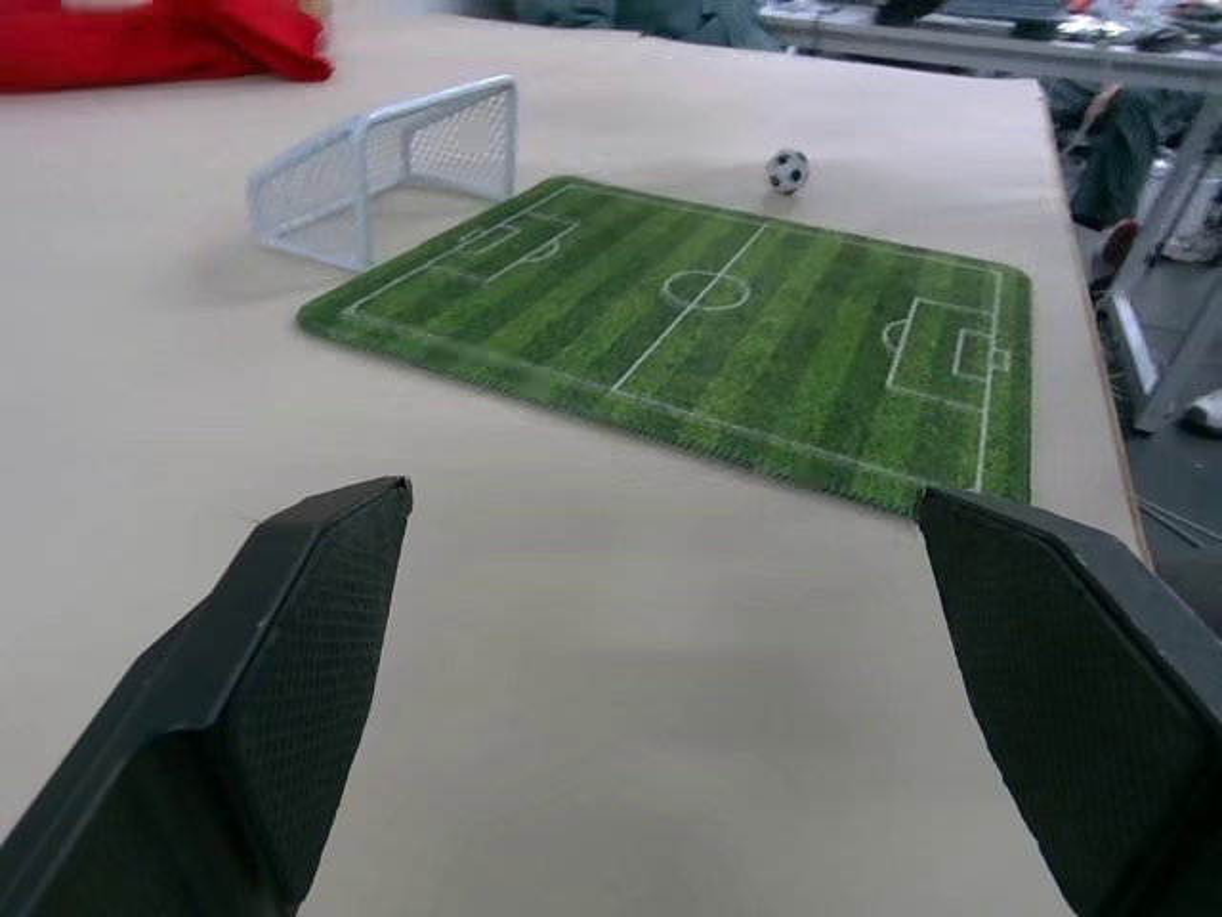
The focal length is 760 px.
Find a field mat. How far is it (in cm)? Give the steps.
Location: (707, 316)
Opposite edges: (370, 272), (1030, 406)
Size in pixels = sqrt((1030 - 370)**2 + (406 - 272)**2) = 673 px
Real size ~ 23.7 cm
Depth = focal length * real size / size in pixels = 760 * 23.7 / 673 = 26.8 cm
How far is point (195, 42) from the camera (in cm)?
56.1
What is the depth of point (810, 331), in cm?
26.5
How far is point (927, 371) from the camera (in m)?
0.246
